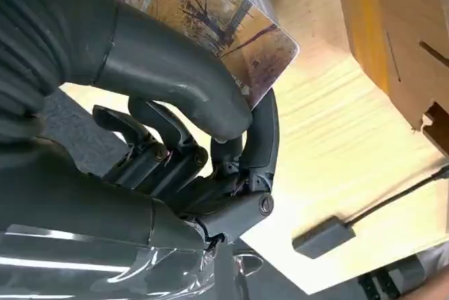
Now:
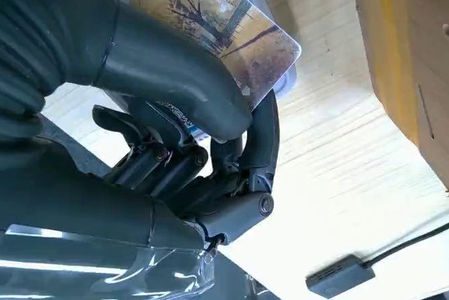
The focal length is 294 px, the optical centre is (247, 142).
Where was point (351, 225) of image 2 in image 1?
[333, 185]
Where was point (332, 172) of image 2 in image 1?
[315, 132]
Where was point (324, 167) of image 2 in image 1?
[308, 127]
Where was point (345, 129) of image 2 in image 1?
[326, 89]
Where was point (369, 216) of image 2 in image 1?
[350, 176]
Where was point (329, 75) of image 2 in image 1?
[310, 35]
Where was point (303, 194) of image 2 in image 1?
[288, 154]
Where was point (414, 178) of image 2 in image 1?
[390, 138]
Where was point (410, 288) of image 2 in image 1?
[388, 250]
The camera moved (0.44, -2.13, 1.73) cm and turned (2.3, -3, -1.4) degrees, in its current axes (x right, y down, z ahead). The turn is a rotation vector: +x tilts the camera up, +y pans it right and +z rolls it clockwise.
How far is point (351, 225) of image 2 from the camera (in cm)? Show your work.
In image 1: (333, 185)
Lens distortion: small
With the camera's turn undone = (333, 185) rotated by (-2.3, 3, 1.4) degrees = (349, 200)
Parallax in y = 200 - 225 = -25 px
Pixels from centre = 200 - 142 = 58 px
Depth = (focal length * move down - pixels from centre * move ahead) / parallax = (294 * (-2.13) - 58 * 1.73) / (-25) = (-626.22 - 100.34) / (-25) = -726.56 / (-25) = 29.1 cm
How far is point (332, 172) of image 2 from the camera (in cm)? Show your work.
In image 1: (315, 132)
Lens distortion: small
With the camera's turn undone = (315, 132) rotated by (-2.3, 3, 1.4) degrees = (331, 146)
Parallax in y = 146 - 172 = -26 px
Pixels from centre = 146 - 142 = 4 px
Depth = (focal length * move down - pixels from centre * move ahead) / parallax = (294 * (-2.13) - 4 * 1.73) / (-26) = (-626.22 - 6.92) / (-26) = -633.14 / (-26) = 24.4 cm
